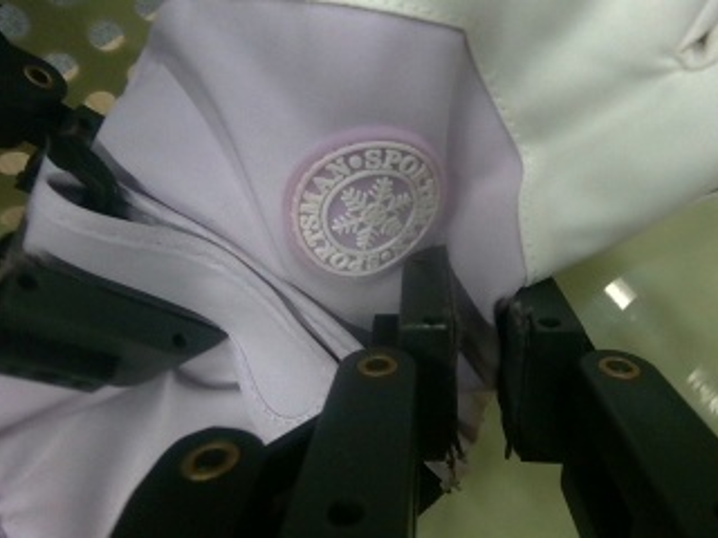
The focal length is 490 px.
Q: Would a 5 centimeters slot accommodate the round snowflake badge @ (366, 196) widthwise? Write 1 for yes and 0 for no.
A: 1
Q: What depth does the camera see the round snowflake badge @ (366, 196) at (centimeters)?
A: About 8.0 centimeters from the camera.
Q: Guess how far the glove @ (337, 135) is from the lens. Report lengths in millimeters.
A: It's about 74 millimeters away.
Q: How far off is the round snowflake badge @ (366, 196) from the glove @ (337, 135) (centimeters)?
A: Estimated: 1.1 centimeters.
